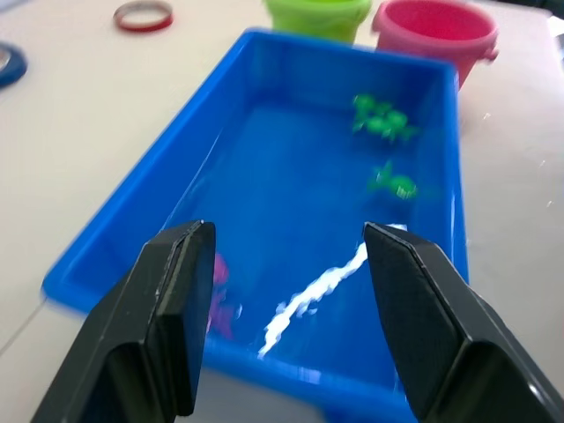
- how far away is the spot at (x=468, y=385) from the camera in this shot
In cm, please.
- About 5.8 cm.
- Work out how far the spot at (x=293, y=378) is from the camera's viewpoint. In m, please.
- About 0.115 m.
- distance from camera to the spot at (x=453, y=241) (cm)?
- About 15.2 cm.
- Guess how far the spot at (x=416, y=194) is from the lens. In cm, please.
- About 23.8 cm.
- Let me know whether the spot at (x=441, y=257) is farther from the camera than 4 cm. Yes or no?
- Yes.
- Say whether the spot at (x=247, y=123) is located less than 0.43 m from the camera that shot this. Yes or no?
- Yes.
